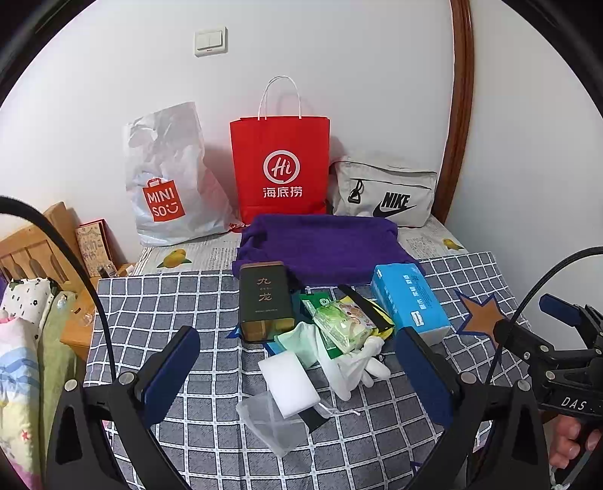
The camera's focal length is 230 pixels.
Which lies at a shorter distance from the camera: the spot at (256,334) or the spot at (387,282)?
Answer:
The spot at (256,334) is the nearer one.
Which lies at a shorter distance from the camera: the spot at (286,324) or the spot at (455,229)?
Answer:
The spot at (286,324) is the nearer one.
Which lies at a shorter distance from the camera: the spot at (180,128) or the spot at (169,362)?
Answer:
The spot at (169,362) is the nearer one.
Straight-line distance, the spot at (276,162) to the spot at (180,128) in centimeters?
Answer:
Somewhere around 23.5 centimeters.
